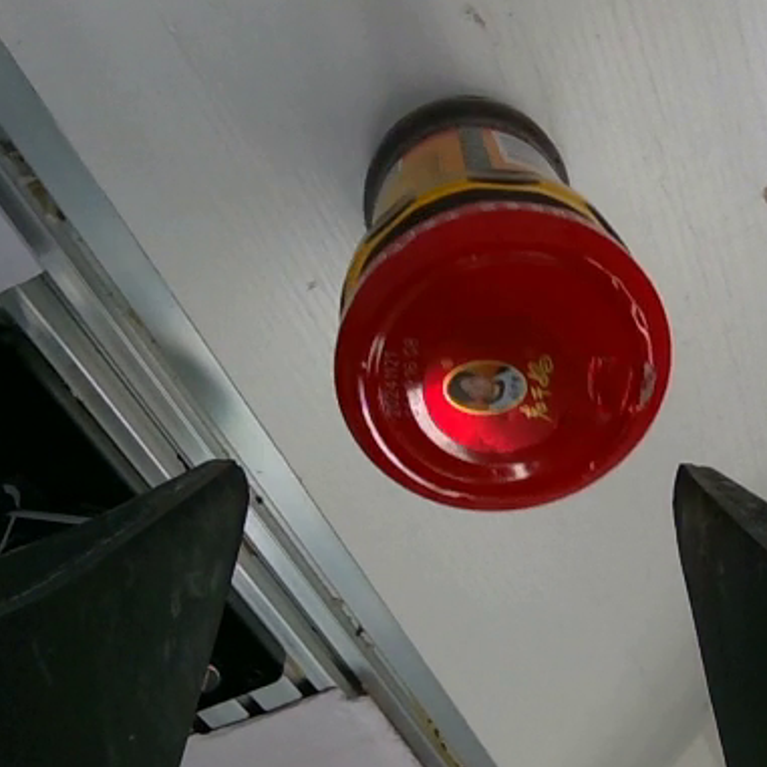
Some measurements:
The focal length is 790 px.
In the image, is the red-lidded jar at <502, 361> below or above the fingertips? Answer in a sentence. In the image, the red-lidded jar at <502, 361> is above the fingertips.
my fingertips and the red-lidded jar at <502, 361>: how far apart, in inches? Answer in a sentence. The distance separating the red-lidded jar at <502, 361> from the fingertips is 0.9 in.
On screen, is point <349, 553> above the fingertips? No.
